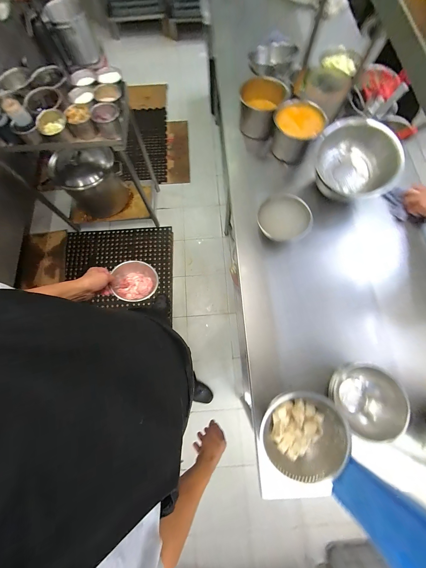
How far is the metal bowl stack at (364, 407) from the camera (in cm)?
53.3
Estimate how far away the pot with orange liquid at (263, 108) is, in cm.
83.2
